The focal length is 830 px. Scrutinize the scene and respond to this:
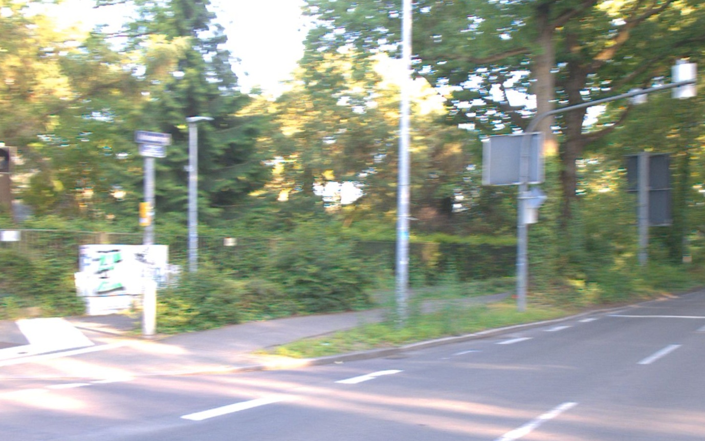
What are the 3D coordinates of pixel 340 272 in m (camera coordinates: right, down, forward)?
(-0.27, 1.17, 19.62)

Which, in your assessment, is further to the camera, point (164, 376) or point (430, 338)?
point (430, 338)

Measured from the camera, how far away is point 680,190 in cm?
4454

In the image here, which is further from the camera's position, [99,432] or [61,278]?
[61,278]

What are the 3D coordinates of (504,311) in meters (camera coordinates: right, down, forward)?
(3.98, 2.26, 21.57)

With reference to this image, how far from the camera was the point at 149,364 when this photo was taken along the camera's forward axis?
1256 centimetres

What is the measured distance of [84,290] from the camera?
18177 millimetres

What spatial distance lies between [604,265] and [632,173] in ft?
33.3

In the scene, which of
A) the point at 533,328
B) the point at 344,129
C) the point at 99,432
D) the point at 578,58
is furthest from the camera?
the point at 344,129

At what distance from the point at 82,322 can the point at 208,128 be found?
8623 mm

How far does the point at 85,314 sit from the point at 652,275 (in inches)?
913

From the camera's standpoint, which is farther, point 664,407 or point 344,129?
point 344,129

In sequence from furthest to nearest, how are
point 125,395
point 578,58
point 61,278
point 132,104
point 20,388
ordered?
point 578,58 → point 132,104 → point 61,278 → point 20,388 → point 125,395

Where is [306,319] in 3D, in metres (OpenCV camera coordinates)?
(-1.00, 2.03, 17.70)

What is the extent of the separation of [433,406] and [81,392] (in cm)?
423

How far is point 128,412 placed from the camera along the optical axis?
8.45 m

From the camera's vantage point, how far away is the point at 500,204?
55841 mm

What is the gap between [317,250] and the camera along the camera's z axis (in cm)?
1949

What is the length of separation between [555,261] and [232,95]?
36.7 feet

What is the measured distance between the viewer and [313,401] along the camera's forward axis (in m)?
9.26

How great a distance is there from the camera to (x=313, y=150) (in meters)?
41.8

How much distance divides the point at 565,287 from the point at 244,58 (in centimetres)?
1236

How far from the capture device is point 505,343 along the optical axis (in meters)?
16.0
